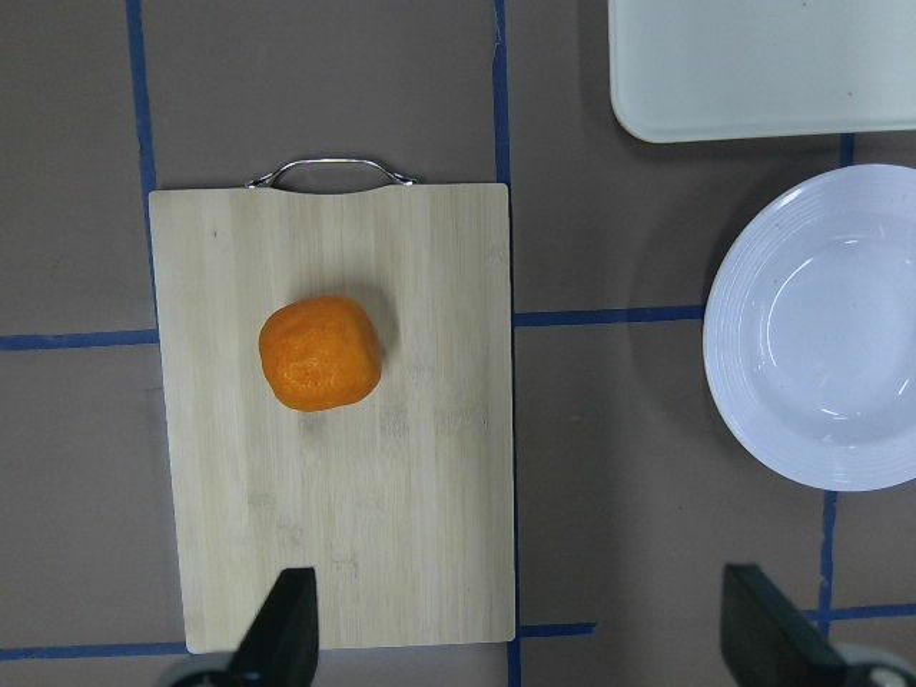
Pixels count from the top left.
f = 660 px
Answer left or right: which side of the hand is the white round plate at pixel (809, 328) on in the photo?
=> Right.
Which side of the image would the white round plate at pixel (809, 328) move toward on its way to the orange at pixel (319, 349), the left or the right?
=> Left.
